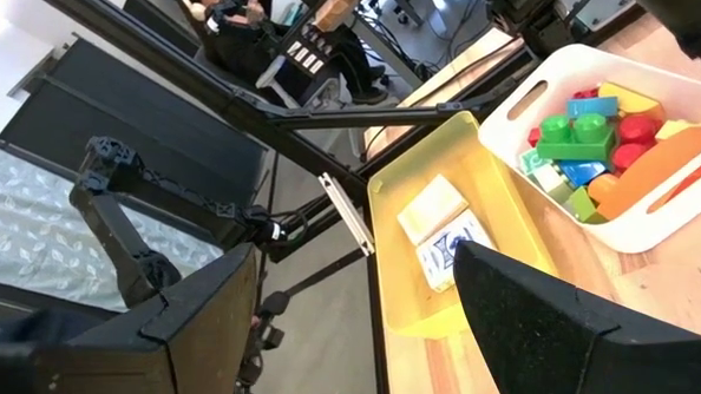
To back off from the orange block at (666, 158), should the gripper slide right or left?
left
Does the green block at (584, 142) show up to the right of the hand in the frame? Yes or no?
Yes.
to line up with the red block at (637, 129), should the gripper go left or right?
right
